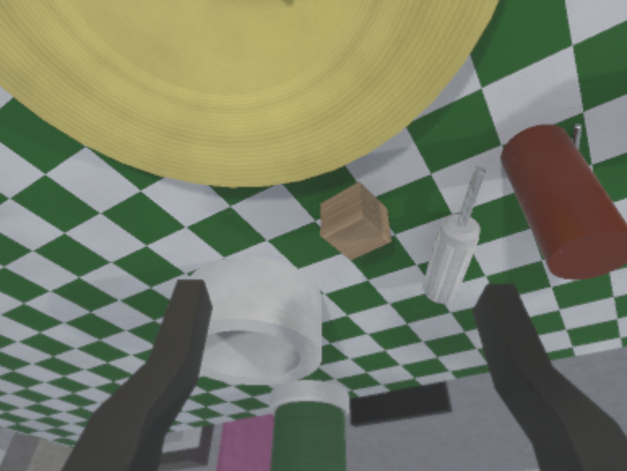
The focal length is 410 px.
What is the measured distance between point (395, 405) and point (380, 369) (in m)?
1.30

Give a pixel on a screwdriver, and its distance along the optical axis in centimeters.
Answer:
[454,247], 24.1 centimeters

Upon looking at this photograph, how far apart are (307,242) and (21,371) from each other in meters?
0.39

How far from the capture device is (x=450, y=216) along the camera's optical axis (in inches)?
9.59

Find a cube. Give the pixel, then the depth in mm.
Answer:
(354,221), 216 mm

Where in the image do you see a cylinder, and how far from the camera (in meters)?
[566,205], 0.170 meters

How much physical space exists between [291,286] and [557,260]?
0.16 m

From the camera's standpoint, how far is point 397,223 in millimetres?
257

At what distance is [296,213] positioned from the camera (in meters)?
0.25

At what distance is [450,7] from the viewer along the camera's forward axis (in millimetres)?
149

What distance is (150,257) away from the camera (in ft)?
0.95

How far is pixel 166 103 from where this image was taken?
188mm

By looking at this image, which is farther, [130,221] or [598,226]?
[130,221]

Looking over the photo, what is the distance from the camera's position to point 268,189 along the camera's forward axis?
0.24 meters

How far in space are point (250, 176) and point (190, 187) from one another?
0.05 m

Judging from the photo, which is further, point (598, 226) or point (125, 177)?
point (125, 177)

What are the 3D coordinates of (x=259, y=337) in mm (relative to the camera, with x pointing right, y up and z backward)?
(-46, -85, -346)

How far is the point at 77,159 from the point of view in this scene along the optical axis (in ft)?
0.73

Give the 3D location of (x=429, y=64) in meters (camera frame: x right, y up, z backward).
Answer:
(0.046, 0.068, -0.165)

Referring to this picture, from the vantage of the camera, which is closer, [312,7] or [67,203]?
[312,7]

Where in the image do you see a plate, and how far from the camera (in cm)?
[215,28], 16.5 cm
